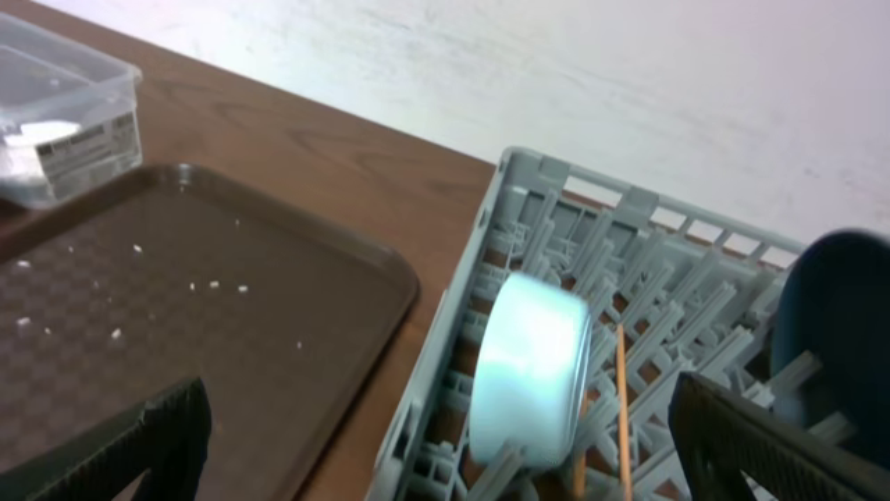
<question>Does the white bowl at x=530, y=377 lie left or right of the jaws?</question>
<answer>right</answer>
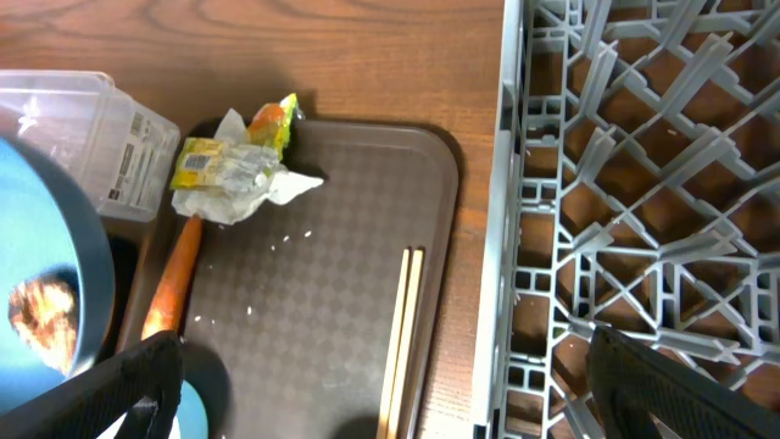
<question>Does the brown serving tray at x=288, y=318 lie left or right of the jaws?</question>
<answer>left</answer>
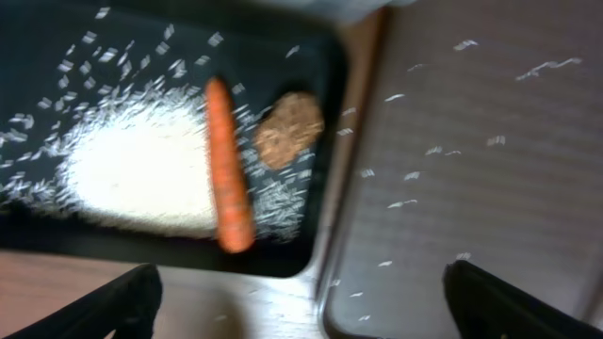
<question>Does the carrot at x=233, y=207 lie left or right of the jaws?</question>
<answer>left</answer>
